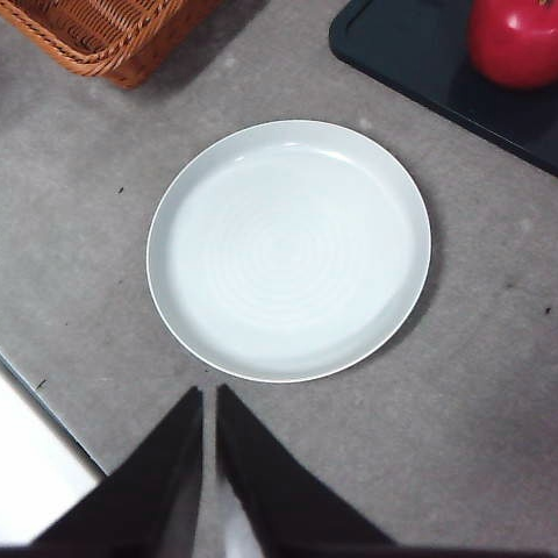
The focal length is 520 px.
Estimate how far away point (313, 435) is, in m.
0.320
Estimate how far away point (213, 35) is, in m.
0.442
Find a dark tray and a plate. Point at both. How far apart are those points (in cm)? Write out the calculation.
Dark tray: at (408, 43), depth ≈ 38.7 cm
Plate: at (288, 244), depth ≈ 36.1 cm
Gap in the image plane ≈ 17.5 cm
Depth gap = 38.7 - 36.1 = 2.6 cm
Distance = √(gap in the image plane² + depth gap²) = √(17.5² + 2.6²) = 17.7 cm
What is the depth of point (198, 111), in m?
0.421
